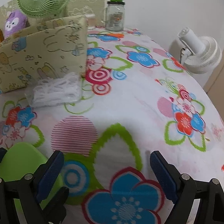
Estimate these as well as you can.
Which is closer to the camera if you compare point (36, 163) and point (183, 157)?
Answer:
point (36, 163)
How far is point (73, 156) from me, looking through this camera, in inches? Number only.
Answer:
4.6
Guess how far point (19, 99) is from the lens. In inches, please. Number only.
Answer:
6.4
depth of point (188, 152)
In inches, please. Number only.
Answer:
5.0
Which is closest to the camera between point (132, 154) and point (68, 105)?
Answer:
point (132, 154)
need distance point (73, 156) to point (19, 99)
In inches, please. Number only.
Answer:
5.8
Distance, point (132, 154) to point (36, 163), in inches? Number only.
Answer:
4.1
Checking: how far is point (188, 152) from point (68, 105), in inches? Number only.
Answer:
6.9
